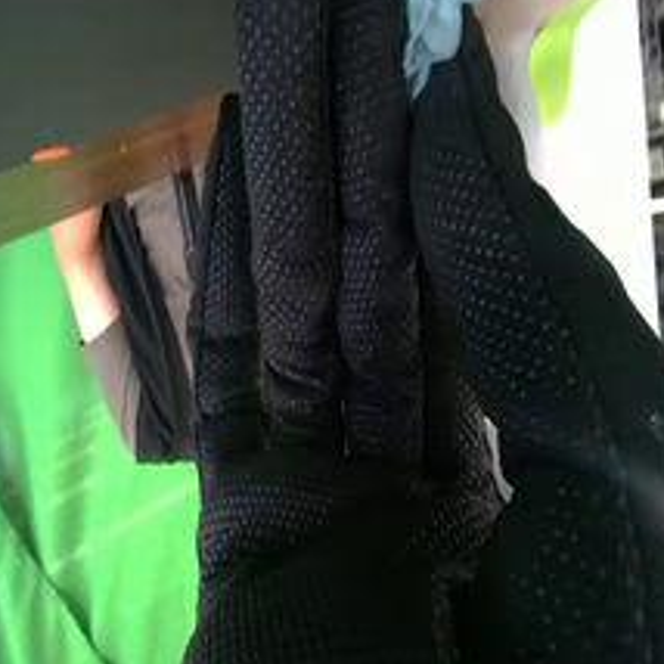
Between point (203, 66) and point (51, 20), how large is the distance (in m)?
0.07

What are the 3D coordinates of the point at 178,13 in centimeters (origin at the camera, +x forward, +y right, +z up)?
(13.3, -5.9, 6.8)

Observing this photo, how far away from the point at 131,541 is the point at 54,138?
4.185ft

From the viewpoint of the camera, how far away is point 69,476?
114.5 cm

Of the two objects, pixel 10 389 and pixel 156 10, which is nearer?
pixel 156 10

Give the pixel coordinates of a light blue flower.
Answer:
[435,23]

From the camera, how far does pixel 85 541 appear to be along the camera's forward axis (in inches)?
46.35

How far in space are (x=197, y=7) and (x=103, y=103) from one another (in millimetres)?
67

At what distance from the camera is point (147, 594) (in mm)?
1257

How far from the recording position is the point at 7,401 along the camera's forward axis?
107.5cm

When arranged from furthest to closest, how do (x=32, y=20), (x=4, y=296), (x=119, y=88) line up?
(x=4, y=296), (x=119, y=88), (x=32, y=20)

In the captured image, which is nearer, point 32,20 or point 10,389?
point 32,20

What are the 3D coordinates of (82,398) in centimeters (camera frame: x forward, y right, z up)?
(114.4, -81.5, -12.3)

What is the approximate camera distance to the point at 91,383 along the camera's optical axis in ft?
3.78

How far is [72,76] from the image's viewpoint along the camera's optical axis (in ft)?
0.46

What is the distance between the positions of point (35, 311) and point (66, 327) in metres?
0.09

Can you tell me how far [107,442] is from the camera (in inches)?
46.22

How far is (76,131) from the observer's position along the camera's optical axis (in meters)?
0.18
